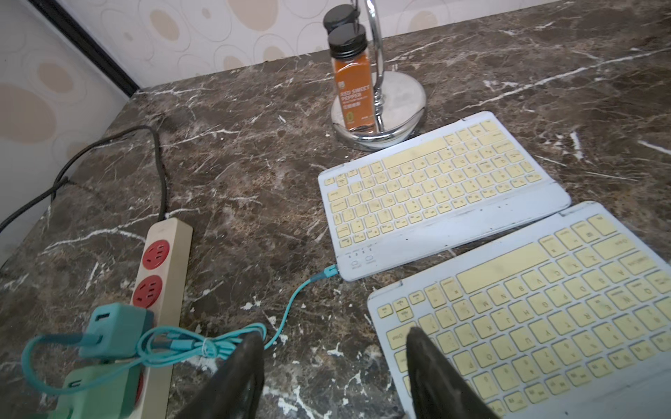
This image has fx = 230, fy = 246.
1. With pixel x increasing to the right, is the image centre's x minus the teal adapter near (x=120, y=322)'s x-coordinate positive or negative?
positive
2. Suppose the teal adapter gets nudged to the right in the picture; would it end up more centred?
yes
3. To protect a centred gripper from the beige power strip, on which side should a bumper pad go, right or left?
left
